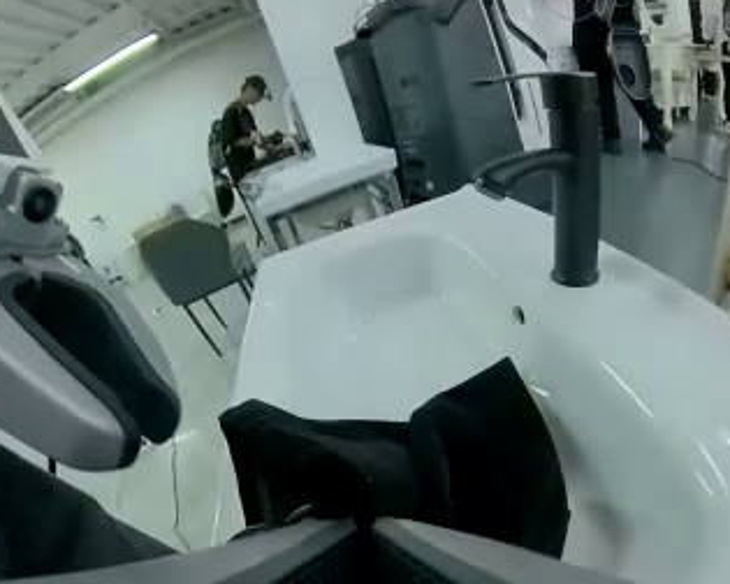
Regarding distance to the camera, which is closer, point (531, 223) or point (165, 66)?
point (531, 223)

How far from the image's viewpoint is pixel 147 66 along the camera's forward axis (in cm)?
337.2

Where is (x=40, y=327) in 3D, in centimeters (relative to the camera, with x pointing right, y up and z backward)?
(-11.5, -0.8, -9.8)

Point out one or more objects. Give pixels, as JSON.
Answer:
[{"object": "black bag", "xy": [425, 453]}]

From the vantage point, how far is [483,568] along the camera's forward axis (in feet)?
0.204

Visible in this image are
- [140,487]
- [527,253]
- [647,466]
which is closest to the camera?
[647,466]

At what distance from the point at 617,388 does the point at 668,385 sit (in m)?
0.036

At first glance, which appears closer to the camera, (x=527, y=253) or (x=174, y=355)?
(x=527, y=253)

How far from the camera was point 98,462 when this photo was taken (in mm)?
87

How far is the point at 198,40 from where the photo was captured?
3.513 m

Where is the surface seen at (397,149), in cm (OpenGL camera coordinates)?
(16.7, 74.8, -181.0)

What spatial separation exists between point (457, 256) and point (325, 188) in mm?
817

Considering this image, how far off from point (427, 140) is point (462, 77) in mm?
311

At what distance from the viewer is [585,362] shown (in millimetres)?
246

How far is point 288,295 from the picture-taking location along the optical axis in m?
0.501

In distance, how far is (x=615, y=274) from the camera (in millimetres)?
296

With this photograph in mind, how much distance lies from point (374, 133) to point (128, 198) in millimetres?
3371

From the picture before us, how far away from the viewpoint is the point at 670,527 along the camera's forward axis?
0.138 m
